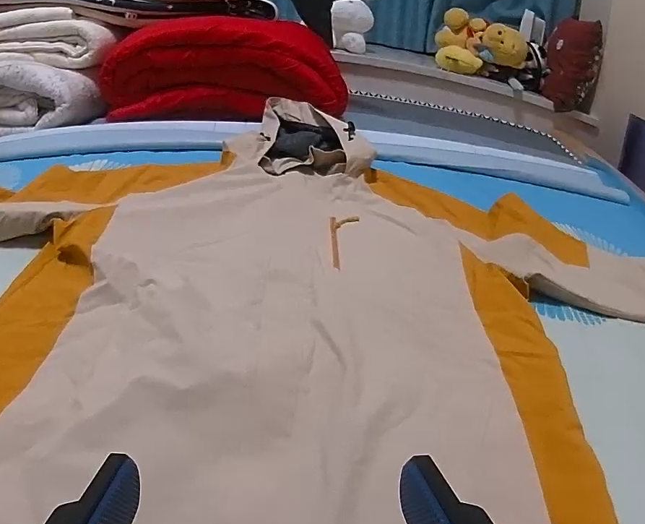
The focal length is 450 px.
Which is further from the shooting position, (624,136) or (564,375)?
(624,136)

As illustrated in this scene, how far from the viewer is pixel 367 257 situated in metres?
0.539

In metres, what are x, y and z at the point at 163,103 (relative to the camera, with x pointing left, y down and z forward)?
(0.348, -0.376, 0.932)

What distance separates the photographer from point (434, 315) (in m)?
0.453

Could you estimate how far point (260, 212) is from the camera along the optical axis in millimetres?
598

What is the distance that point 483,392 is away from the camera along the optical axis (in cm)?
36.2

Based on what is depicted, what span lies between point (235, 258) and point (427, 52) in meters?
1.846

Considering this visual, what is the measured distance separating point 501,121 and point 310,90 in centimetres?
83.8

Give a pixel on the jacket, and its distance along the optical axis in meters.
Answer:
[266,372], 0.339 meters

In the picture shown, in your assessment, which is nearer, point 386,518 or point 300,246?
point 386,518

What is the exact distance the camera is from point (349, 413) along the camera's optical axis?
320 millimetres

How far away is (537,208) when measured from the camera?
809mm

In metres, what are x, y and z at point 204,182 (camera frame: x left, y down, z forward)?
(0.169, -0.120, 0.629)

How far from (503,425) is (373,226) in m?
0.347

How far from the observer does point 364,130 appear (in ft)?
3.265

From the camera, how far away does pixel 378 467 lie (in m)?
0.285

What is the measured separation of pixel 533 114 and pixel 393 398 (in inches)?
56.81

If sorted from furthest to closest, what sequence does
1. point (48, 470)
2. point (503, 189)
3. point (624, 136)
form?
point (624, 136), point (503, 189), point (48, 470)
